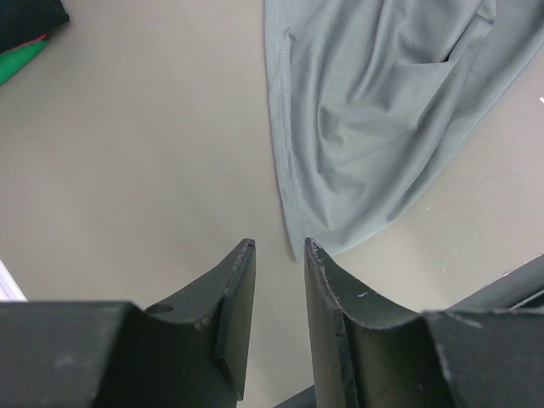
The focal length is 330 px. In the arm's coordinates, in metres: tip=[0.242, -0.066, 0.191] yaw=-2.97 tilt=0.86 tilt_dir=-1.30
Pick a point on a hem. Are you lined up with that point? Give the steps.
Hem: at (285, 178)
Where the gripper would land if it went straight down: (302, 221)
Error right in the picture ~ -0.017 m
Error up in the picture ~ 0.041 m
Picture right, in the arm's axes = (cos(yaw), sin(yaw)) = (cos(-2.97), sin(-2.97)) = (-0.985, -0.171)
Picture up, in the arm's axes = (-sin(yaw), cos(yaw)) = (0.171, -0.985)
Move = error right * picture right + error up * picture up = -0.017 * (-0.985, -0.171) + 0.041 * (0.171, -0.985) = (0.024, -0.037) m
Goal = tip + move = (0.242, -0.066) + (0.024, -0.037) = (0.266, -0.103) m
Distance to move = sqrt(0.024**2 + (-0.037)**2) = 0.044 m
Lined up (within 0.02 m)? 0.044 >= 0.02, so no
